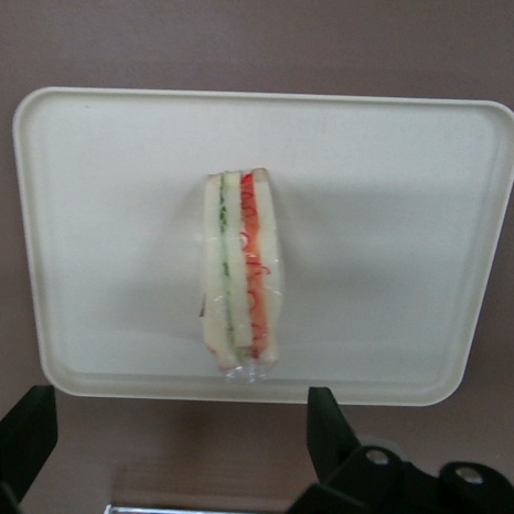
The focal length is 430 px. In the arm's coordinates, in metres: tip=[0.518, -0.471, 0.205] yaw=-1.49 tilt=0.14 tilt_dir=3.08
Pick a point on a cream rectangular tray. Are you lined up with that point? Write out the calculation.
Cream rectangular tray: at (105, 205)
Spot straight below the gripper: (202, 264)
Error right in the picture ≈ -0.079 m
Error up in the picture ≈ 0.035 m
Picture right, in the arm's axes = (cos(yaw), sin(yaw)) = (cos(-1.49), sin(-1.49)) = (0.081, -0.997)
Picture up, in the arm's axes = (-sin(yaw), cos(yaw)) = (0.997, 0.081)
Move = error right × picture right + error up × picture up = -0.079 × (0.081, -0.997) + 0.035 × (0.997, 0.081) = (0.028, 0.082) m
Goal = tip + move = (0.518, -0.471) + (0.028, 0.082) = (0.546, -0.389) m
Length of the move = √(0.028² + 0.082²) = 0.087 m
Lined up (within 0.02 m)? 0.087 ≥ 0.02, so no
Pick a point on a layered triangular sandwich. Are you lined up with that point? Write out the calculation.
Layered triangular sandwich: at (243, 275)
Spot straight below the gripper: (202, 264)
Error right in the picture ≈ 0.029 m
Error up in the picture ≈ -0.003 m
Picture right, in the arm's axes = (cos(yaw), sin(yaw)) = (cos(-1.49), sin(-1.49)) = (0.081, -0.997)
Picture up, in the arm's axes = (-sin(yaw), cos(yaw)) = (0.997, 0.081)
Move = error right × picture right + error up × picture up = 0.029 × (0.081, -0.997) + (-0.003) × (0.997, 0.081) = (-0.001, -0.029) m
Goal = tip + move = (0.518, -0.471) + (-0.001, -0.029) = (0.517, -0.500) m
Length of the move = √((-0.001)² + (-0.029)²) = 0.029 m
Lined up (within 0.02 m)? 0.029 ≥ 0.02, so no
